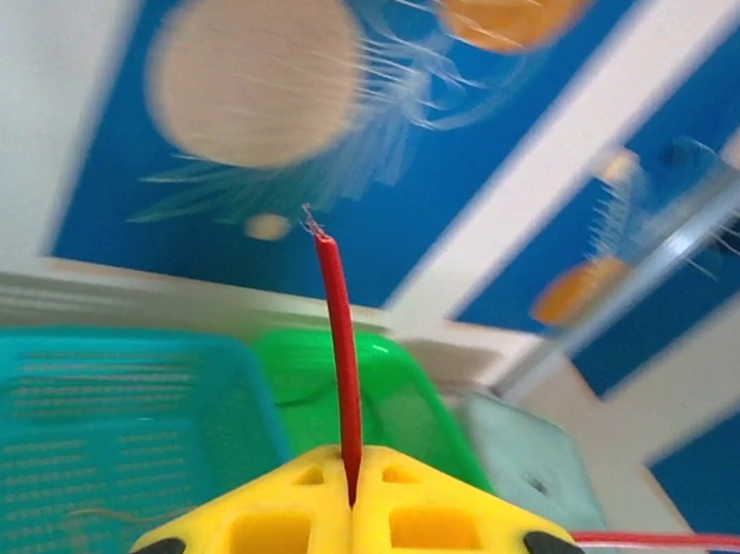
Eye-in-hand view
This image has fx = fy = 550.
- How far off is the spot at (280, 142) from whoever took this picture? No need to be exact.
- ~0.49 m.
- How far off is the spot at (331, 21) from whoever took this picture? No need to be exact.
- ~0.42 m.
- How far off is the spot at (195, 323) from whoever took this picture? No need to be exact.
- ~0.62 m.
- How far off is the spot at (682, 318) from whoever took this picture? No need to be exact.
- ~0.85 m.
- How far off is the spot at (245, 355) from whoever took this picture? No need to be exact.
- ~0.56 m.
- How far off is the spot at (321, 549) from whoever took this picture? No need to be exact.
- ~0.06 m.
